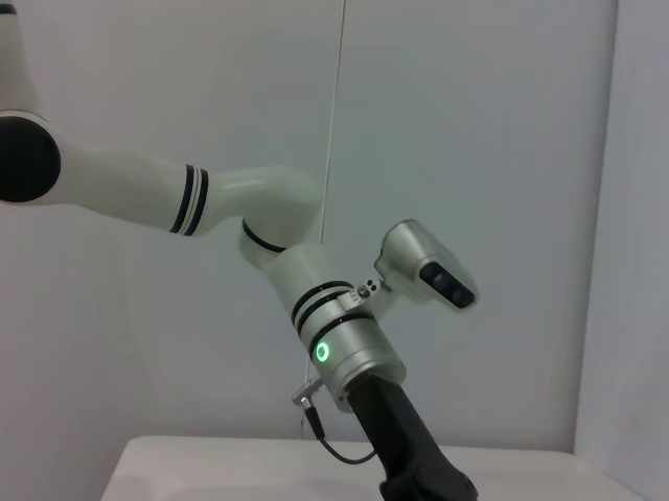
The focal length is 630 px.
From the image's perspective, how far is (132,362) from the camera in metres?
0.731

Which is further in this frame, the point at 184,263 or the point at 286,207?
the point at 184,263

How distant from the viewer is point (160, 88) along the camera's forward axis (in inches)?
28.36

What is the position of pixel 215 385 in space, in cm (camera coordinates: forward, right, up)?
(75.3, -14.9, -15.8)

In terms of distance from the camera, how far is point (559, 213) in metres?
0.835

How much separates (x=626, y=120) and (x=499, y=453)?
448 mm

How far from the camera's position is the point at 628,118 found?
0.801 meters

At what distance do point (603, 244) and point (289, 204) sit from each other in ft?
1.591

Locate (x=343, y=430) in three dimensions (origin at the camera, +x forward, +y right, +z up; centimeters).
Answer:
(79.1, 0.2, -22.2)

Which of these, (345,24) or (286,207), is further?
(345,24)

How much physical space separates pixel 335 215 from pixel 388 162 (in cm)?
9.4

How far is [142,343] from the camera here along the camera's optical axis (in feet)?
2.402

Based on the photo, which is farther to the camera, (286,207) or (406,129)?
(406,129)

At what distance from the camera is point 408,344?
80.3 centimetres

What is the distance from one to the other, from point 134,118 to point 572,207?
1.830 ft

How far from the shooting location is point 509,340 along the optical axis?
2.724 feet

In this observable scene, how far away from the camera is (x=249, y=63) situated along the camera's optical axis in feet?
2.428

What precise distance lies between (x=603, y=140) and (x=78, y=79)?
25.64 inches

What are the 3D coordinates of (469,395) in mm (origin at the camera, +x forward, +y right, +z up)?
(822, 166, -185)

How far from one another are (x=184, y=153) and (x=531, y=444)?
0.577m

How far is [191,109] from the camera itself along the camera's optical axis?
0.729 metres
